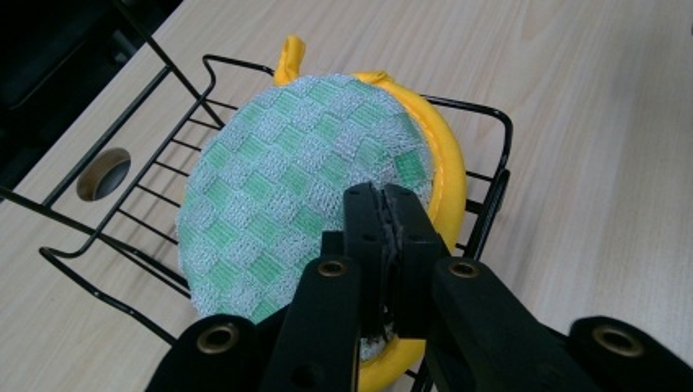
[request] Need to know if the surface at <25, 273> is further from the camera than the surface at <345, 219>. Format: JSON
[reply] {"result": true}
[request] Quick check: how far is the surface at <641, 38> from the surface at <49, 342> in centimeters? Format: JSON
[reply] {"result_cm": 40.1}
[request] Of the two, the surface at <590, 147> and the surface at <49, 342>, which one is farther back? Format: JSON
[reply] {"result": "surface at <49, 342>"}
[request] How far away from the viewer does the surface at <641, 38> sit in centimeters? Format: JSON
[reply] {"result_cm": 20.9}
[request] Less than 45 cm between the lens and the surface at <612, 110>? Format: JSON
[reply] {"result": true}
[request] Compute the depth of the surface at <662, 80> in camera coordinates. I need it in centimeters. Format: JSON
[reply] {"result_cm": 19.3}
